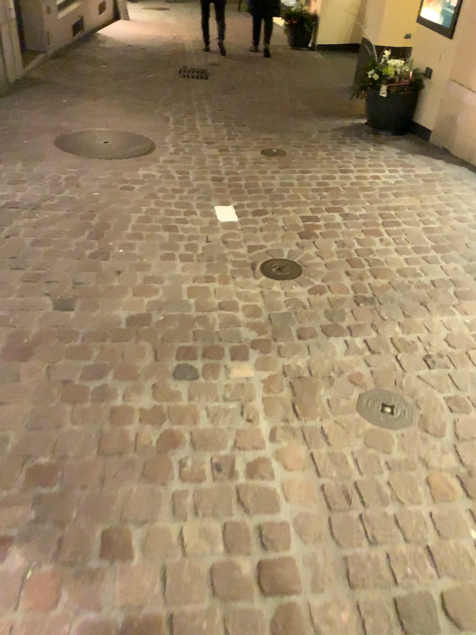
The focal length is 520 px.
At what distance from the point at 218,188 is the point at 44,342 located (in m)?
1.76

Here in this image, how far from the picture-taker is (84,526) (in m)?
1.33

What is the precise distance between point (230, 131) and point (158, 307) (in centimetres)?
277

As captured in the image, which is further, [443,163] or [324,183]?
[443,163]

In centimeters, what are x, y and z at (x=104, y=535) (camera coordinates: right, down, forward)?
(-33, 56, 131)

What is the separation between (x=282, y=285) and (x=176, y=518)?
4.18 feet

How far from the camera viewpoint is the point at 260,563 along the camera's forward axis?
1281mm

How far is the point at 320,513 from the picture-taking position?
1.41 meters

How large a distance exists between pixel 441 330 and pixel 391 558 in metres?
1.08

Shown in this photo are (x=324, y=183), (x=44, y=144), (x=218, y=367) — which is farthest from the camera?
(x=44, y=144)

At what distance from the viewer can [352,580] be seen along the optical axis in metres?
1.26

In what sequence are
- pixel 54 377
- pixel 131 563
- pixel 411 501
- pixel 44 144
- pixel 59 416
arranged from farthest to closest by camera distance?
1. pixel 44 144
2. pixel 54 377
3. pixel 59 416
4. pixel 411 501
5. pixel 131 563

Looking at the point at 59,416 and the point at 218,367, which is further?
the point at 218,367

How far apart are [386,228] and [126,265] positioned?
1458 mm

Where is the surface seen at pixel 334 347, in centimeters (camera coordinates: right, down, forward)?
(38, 14, 202)

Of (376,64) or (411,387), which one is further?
(376,64)

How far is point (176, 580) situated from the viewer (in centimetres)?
123

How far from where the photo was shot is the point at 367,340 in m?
2.06

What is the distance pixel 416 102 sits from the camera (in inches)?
177

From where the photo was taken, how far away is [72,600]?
118 centimetres

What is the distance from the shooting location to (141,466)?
1496 mm

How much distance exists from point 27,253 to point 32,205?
55 centimetres

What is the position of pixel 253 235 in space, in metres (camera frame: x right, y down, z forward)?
(0.08, -0.40, 2.79)
